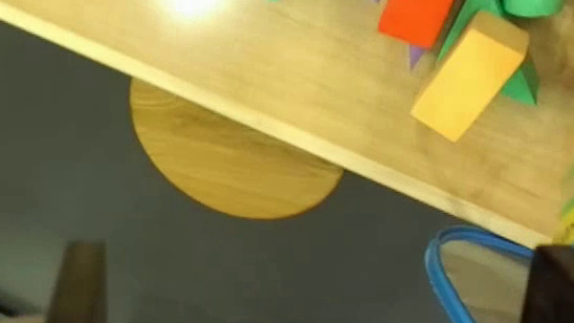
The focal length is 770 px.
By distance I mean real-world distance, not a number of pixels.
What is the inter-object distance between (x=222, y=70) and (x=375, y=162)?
149 millimetres

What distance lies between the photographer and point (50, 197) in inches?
90.01

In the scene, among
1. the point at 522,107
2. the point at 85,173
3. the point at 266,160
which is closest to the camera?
the point at 522,107

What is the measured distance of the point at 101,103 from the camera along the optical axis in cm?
202.9

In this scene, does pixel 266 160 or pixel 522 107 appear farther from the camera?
pixel 266 160

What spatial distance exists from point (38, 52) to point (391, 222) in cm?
102.2

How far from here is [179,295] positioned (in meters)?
2.314

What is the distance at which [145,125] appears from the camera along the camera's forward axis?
1.130 metres

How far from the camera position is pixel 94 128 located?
208.2 centimetres

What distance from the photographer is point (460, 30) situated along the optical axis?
54.2 cm

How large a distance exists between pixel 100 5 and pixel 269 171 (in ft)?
1.609

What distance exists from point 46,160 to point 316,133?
5.649 feet

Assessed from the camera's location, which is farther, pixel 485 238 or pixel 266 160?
pixel 266 160

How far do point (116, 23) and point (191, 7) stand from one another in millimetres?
75

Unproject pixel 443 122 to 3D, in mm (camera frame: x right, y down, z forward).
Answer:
(103, -26, 537)

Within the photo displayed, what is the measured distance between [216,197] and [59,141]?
1.144 meters

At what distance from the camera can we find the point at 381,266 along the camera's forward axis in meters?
1.977

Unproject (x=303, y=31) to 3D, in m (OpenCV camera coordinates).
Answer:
(0.011, -0.102, 0.616)

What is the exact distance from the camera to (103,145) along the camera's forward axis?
2.102 metres

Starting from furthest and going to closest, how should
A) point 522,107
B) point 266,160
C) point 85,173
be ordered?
point 85,173, point 266,160, point 522,107

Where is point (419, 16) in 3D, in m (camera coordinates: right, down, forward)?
(0.081, -0.091, 0.502)

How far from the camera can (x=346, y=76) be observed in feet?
2.051
